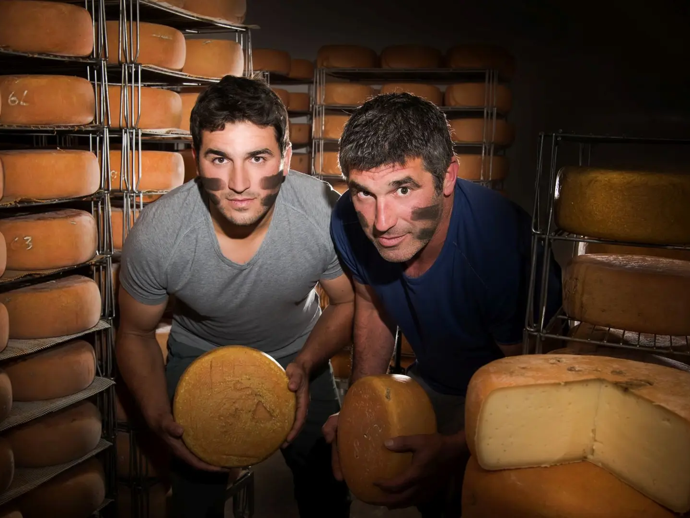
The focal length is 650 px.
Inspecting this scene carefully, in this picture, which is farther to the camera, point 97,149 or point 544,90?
point 544,90

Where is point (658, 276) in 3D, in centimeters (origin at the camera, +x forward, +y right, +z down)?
(134, 63, 3)

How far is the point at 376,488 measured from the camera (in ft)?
4.24

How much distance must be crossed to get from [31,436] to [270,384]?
1020 millimetres

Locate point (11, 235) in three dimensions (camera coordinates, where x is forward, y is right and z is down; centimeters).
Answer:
(199, -105, -7)

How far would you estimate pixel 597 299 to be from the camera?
4.42ft

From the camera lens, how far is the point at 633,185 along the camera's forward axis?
125 centimetres

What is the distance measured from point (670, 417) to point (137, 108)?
201cm

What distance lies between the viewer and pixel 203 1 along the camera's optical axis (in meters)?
2.70

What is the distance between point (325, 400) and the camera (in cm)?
201

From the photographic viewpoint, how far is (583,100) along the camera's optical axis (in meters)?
5.11

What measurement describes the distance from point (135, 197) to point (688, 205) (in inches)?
73.7

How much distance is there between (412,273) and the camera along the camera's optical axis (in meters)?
1.57

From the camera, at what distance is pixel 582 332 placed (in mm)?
1715

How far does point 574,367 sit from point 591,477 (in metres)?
0.18

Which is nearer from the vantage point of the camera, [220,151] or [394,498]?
[394,498]

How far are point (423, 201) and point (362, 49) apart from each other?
3.67 m

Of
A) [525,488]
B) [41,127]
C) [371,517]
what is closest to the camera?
[525,488]

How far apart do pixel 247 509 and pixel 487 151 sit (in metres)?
3.00

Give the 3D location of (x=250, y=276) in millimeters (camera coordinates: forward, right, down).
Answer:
(1779, -260, 49)

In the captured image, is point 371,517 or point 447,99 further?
point 447,99

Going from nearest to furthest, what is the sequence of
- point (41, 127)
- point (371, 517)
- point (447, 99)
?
point (41, 127) < point (371, 517) < point (447, 99)

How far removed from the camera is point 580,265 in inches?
54.0
